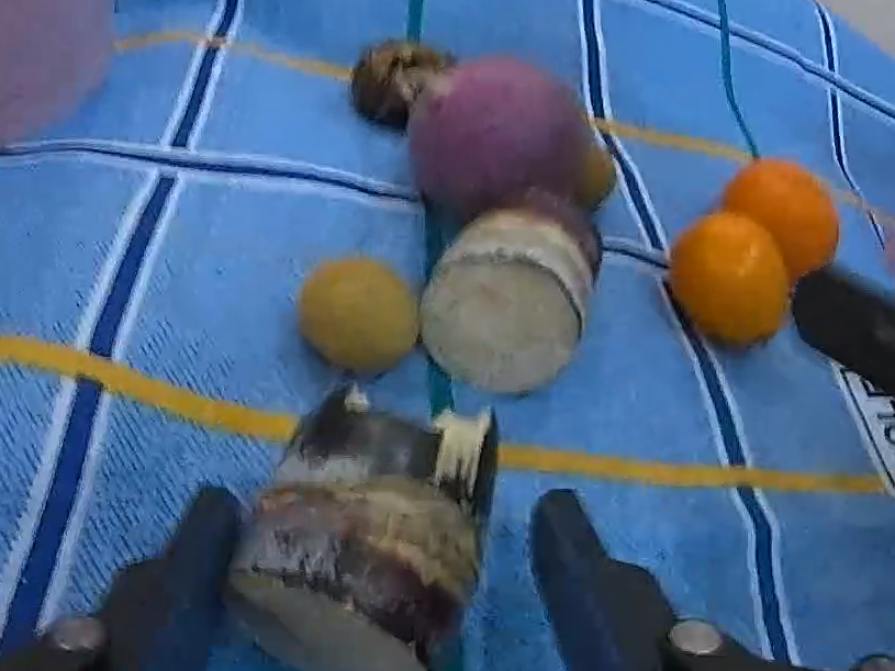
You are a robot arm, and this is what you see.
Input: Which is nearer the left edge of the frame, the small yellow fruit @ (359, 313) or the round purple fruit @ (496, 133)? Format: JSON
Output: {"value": "the small yellow fruit"}
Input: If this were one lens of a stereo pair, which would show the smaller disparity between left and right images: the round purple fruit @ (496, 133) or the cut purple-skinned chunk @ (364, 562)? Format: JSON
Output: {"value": "the round purple fruit"}
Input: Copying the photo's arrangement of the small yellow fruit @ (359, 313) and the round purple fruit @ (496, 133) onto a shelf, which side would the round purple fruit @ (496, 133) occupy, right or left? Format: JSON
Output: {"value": "right"}
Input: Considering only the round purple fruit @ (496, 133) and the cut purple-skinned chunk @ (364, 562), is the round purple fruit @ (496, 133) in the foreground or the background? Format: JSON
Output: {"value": "the background"}
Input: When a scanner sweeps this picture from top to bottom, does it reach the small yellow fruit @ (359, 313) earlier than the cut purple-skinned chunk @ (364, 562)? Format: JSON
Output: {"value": "yes"}
